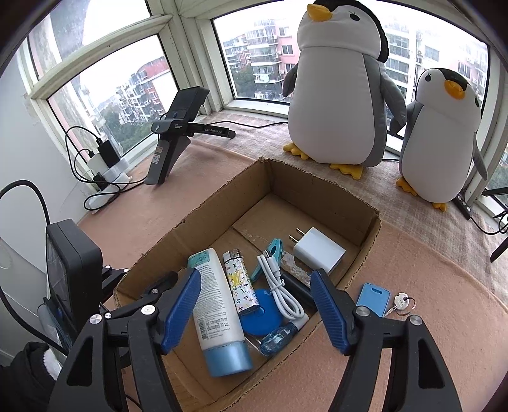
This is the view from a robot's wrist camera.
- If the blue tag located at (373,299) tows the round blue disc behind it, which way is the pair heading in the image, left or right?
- right
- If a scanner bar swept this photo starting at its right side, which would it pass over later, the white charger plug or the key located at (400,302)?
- the white charger plug
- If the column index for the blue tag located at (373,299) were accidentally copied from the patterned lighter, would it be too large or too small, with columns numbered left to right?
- too small
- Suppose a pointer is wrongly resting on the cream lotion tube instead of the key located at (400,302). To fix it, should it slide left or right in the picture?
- right
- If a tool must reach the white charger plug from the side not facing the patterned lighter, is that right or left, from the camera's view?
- right
